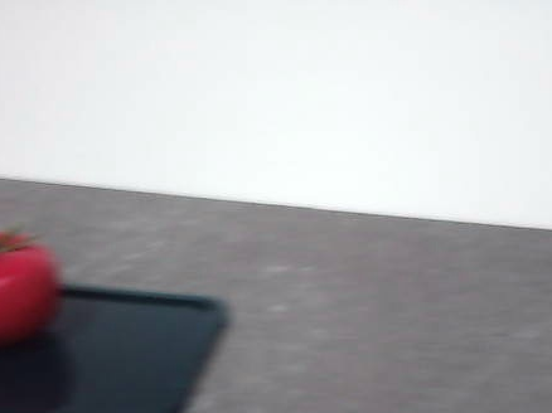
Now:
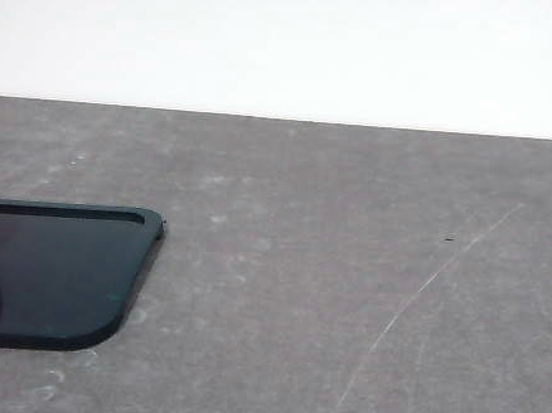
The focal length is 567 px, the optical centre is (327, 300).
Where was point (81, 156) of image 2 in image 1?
[156, 244]
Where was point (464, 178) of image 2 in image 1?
[516, 271]
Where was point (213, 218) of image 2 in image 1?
[273, 307]
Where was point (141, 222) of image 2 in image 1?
[206, 310]
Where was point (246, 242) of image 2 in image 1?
[301, 332]
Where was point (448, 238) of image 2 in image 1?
[497, 334]
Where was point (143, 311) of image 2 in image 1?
[202, 399]
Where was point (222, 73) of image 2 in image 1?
[286, 169]
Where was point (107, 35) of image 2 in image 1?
[186, 135]
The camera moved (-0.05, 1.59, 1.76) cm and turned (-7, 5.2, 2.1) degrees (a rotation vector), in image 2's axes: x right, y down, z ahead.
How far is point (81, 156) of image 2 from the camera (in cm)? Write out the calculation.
Same point in image 1: (156, 244)
Lens distortion: small
Without the rotation = (156, 244) rotated by (7, -5.2, -2.1) degrees = (91, 177)
Disparity in y = 177 - 156 = 21 px
Pixels from centre = 177 - 300 = -123 px
Depth = (focal length · move down - pixels from centre · move ahead) / disparity = (567 · 1.59 - (-123) · 1.76) / 21 = (901.53 - (-216.48)) / 21 = 1118.01 / 21 = 53.2 cm
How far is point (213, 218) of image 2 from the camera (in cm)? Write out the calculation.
Same point in image 1: (273, 307)
Lens distortion: small
Without the rotation = (273, 307) rotated by (7, -5.2, -2.1) degrees = (219, 240)
Disparity in y = 240 - 218 = 22 px
Pixels from centre = 240 - 300 = -60 px
Depth = (focal length · move down - pixels from centre · move ahead) / disparity = (567 · 1.59 - (-60) · 1.76) / 22 = (901.53 - (-105.6)) / 22 = 1007.13 / 22 = 45.8 cm
